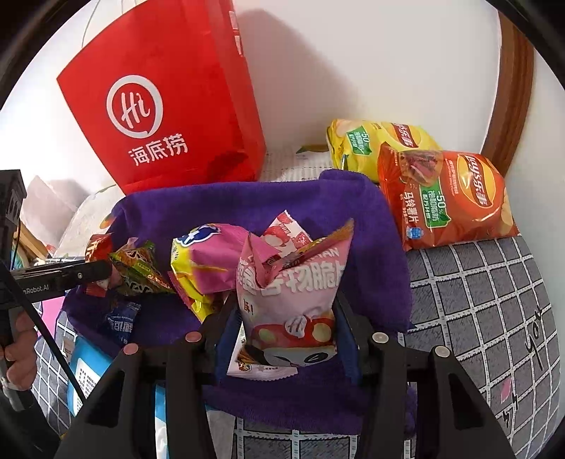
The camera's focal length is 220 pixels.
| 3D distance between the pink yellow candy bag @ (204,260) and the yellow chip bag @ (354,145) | 205 mm |
